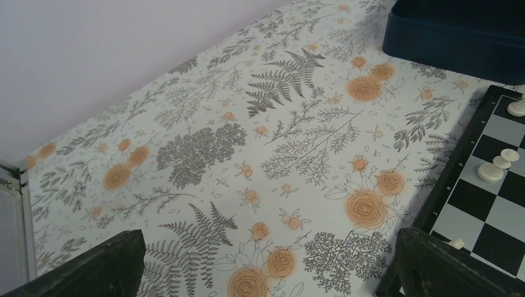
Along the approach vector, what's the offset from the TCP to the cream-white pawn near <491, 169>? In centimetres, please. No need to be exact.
~15cm
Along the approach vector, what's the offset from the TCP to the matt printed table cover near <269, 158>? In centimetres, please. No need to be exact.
~23cm
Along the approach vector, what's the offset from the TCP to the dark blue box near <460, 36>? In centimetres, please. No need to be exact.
~27cm
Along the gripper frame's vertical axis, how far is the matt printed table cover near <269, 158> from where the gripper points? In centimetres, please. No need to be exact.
down: 8cm
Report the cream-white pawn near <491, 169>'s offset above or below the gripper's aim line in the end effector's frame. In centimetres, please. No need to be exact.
down: 5cm
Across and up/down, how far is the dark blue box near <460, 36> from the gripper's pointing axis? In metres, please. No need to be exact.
right: 0.23m, up: 0.06m
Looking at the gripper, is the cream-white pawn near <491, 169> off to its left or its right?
right
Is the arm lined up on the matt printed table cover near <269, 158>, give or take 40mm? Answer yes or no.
no
